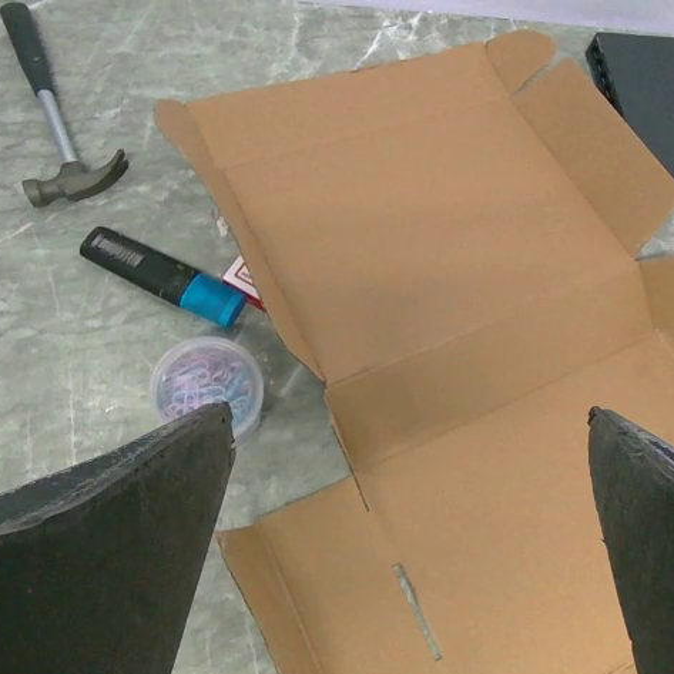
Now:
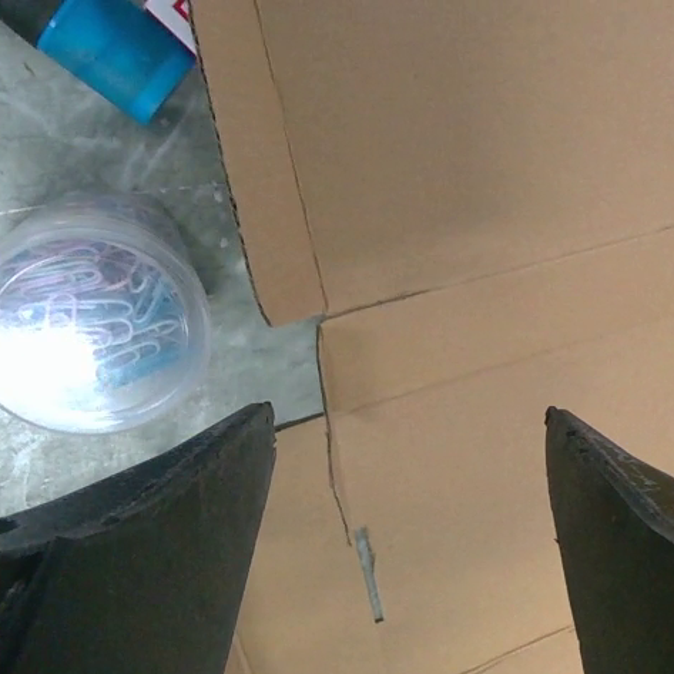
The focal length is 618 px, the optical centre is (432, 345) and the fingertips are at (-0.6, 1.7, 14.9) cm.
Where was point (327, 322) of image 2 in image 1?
[328, 389]
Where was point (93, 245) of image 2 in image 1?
[205, 358]
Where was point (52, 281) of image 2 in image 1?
[187, 380]
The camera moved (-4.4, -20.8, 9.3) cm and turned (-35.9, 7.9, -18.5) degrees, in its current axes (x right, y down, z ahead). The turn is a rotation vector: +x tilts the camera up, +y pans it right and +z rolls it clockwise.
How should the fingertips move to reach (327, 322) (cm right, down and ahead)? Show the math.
Match in image 1: (328, 389)
Lens distortion: small
With the camera's turn undone = (328, 389) rotated by (35.9, -7.9, 18.5) degrees = (269, -103)
Parallax in y = -103 − 322 = -425 px
Pixels from centre = -103 − 345 = -448 px
Depth = (focal length × move down − pixels from centre × move ahead) / parallax = (618 × (-20.8) − (-448) × 9.3) / (-425) = (-12854.4 − (-4166.4)) / (-425) = -8688 / (-425) = 20.4 cm
Right of the camera = (x − centre x) × depth / focal length = (327 − 432) × 20.4 / 618 = -3.5 cm
Down from the camera = (y − centre y) × depth / focal length = (322 − 345) × 20.4 / 618 = -0.8 cm
Offset = (right, down, depth) − fingertips = (-3.5, -0.8, 20.4) − (-0.6, 1.7, 14.9) = (-2.9, -2.5, 5.5) cm
Between the fingers? no
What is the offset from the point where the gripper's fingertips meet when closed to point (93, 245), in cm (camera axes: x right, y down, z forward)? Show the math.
Match in image 1: (205, 358)
Lens distortion: small
With the camera's turn undone = (205, 358) rotated by (35.9, -7.9, 18.5) degrees = (110, -223)
Parallax in y = -223 − 245 = -468 px
Pixels from centre = -223 − 345 = -568 px
Depth = (focal length × move down − pixels from centre × move ahead) / parallax = (618 × (-20.8) − (-568) × 9.3) / (-468) = (-12854.4 − (-5282.4)) / (-468) = -7572 / (-468) = 16.2 cm
Right of the camera ≈ -9.0 cm
Down from the camera ≈ -2.7 cm
Offset = (right, down, depth) − fingertips = (-9.0, -2.7, 16.2) − (-0.6, 1.7, 14.9) = (-8.4, -4.4, 1.3) cm
Between the fingers? no
